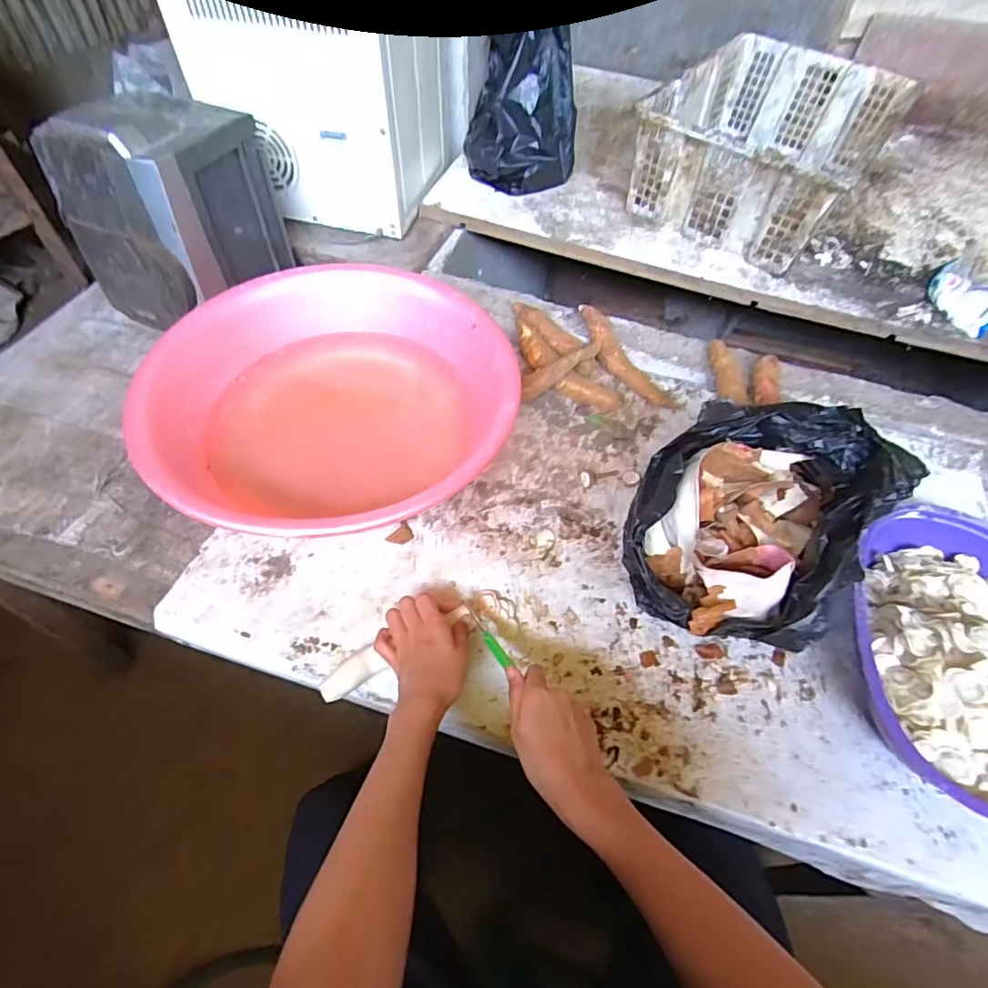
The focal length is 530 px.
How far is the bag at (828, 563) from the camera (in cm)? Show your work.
Opposite edges: (640, 478), (924, 478)
Real size ~ 30.4 cm
Apparent size = 924 - 640 = 284 px
Distance = focal length * real size / apparent size = 530 * 30.4 / 284 = 56.7 cm
